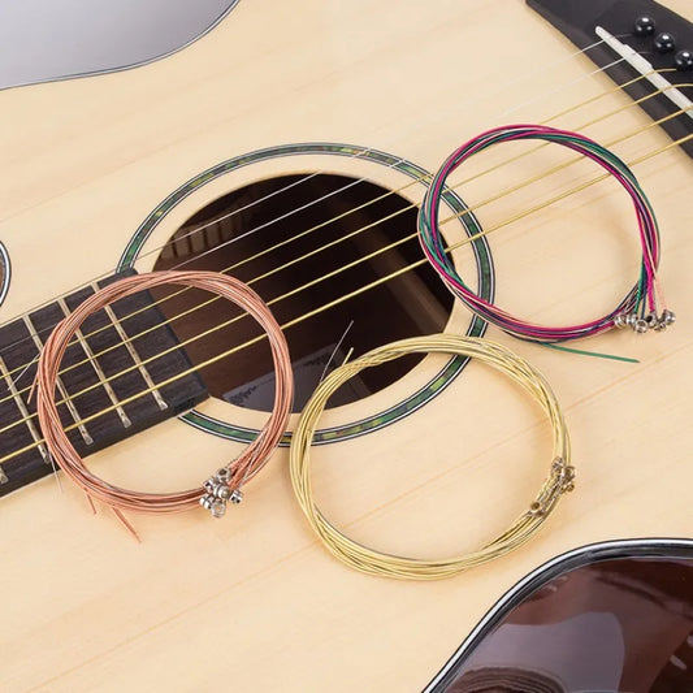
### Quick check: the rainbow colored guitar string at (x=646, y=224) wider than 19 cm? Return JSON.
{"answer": false}

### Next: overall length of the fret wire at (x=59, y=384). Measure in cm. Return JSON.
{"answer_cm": 4.8}

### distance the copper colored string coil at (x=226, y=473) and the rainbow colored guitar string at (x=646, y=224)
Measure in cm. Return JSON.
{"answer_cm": 17.0}

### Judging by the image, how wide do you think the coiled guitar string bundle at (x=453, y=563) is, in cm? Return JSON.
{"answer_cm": 8.8}

